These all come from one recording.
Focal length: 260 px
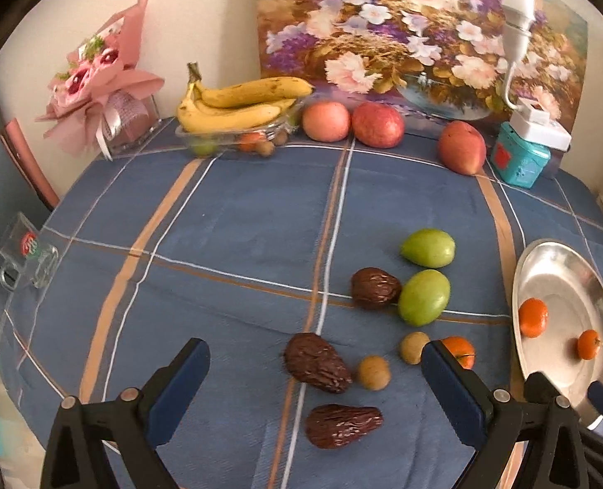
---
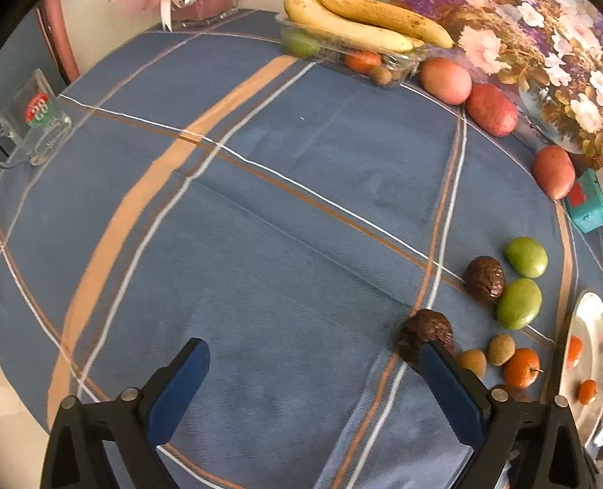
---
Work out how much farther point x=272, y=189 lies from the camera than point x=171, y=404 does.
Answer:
About 11.7 cm.
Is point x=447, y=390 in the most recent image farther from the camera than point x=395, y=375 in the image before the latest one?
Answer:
No.
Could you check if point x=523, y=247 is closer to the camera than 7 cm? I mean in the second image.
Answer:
No.
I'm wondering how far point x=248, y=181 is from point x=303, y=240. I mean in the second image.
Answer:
About 6.2 cm.
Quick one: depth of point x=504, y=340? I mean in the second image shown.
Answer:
About 14.0 cm.
